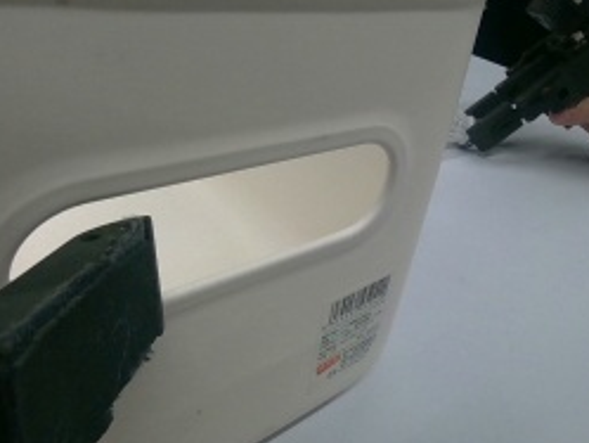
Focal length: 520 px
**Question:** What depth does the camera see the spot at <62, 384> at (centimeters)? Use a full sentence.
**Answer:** From where the picture was taken, the spot at <62, 384> is about 6.5 centimeters away.

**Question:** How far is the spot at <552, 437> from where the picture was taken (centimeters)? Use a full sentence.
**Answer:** From the lens, the spot at <552, 437> is about 18.8 centimeters away.

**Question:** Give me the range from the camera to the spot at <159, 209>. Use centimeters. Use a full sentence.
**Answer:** The estimated depth of the spot at <159, 209> from the camera is 29.2 centimeters.

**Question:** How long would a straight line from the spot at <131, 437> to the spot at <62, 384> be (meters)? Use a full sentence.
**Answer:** The direct distance between the spot at <131, 437> and the spot at <62, 384> works out to 0.083 meters.

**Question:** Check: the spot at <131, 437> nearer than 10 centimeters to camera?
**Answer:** nope

